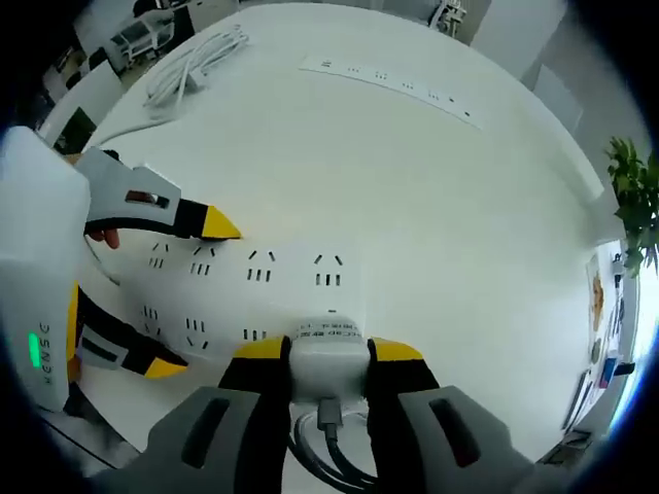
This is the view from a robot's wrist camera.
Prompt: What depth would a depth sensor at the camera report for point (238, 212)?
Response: approx. 17.7 centimetres

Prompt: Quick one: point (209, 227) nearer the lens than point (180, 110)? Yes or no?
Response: yes

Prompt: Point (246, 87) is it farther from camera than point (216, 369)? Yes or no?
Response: yes

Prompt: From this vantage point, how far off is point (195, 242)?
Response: approx. 14.4 centimetres

